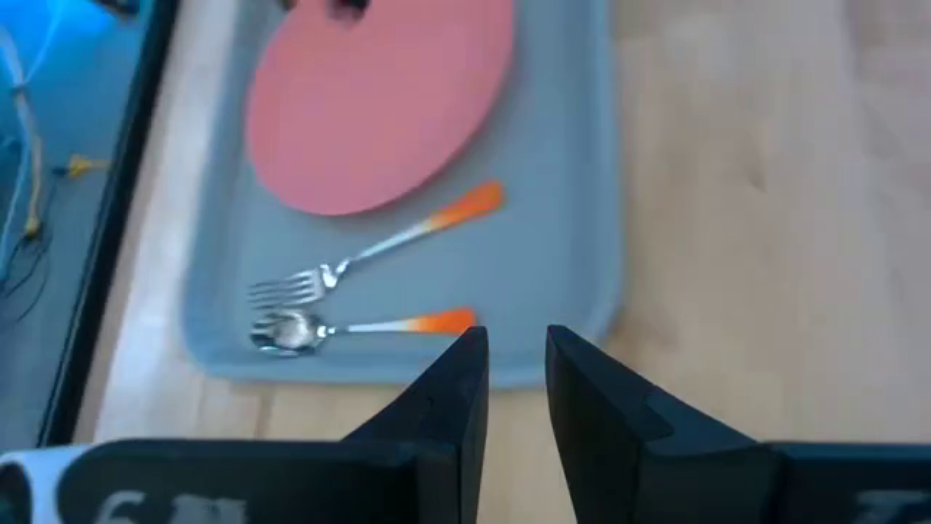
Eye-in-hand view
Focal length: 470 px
Does the spoon sit on the left-hand side of the gripper in this picture? Return JSON.
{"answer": true}
Give the horizontal offset in the image from the fingertips to the fork @ column 293, row 291. (in cm) Return JSON. Use signs: + is left.
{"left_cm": 15.2}
gripper to the large grey rectangular plastic tray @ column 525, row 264: go left or go right? Return JSON.
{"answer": "right"}
How far forward is the fork @ column 293, row 291, measured from the fingertips along where the gripper points, in cm? Return JSON.
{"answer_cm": 24.8}
